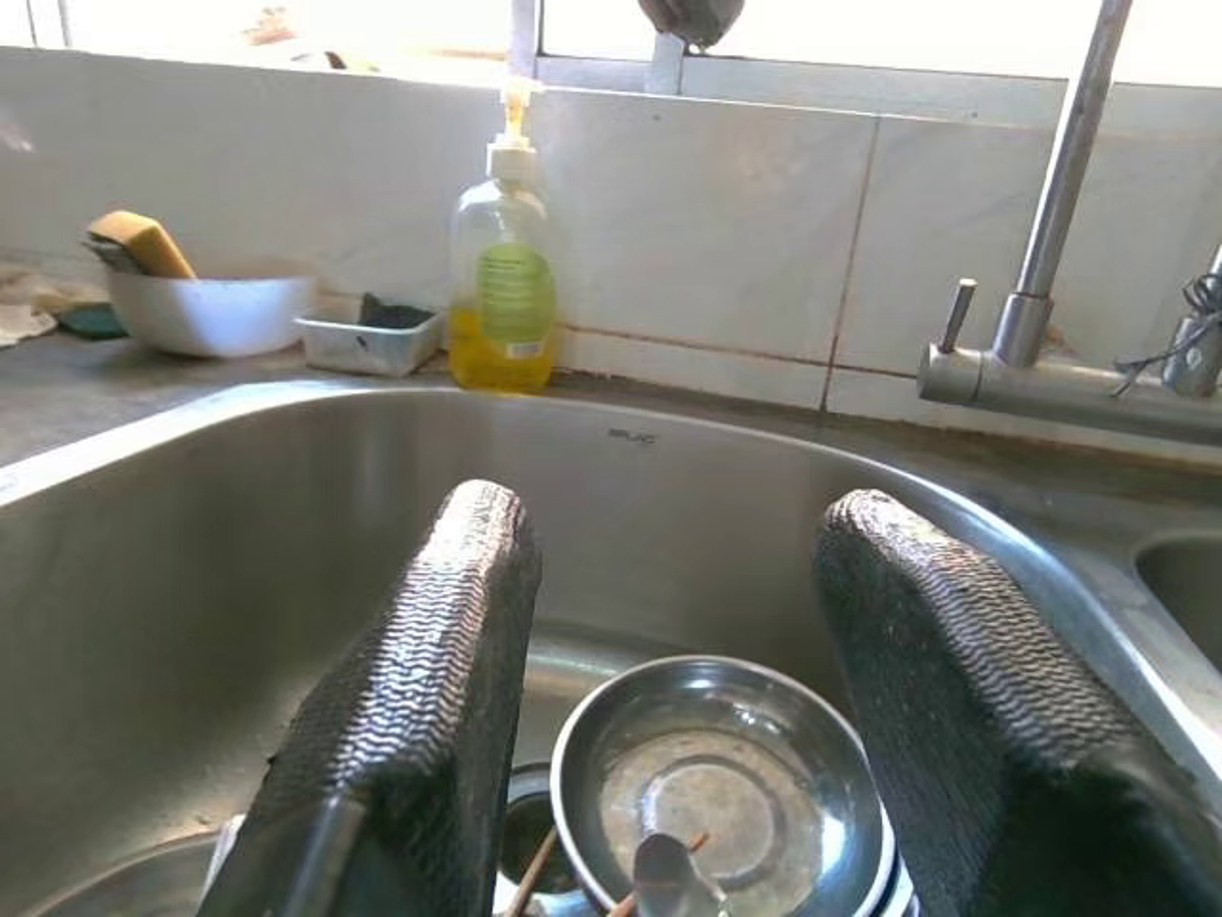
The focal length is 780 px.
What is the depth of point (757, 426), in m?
0.51
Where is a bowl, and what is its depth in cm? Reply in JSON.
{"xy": [239, 316], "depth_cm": 50.7}
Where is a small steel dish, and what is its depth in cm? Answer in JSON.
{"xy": [690, 746], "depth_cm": 43.3}
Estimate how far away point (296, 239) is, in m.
0.59
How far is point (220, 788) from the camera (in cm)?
42.6
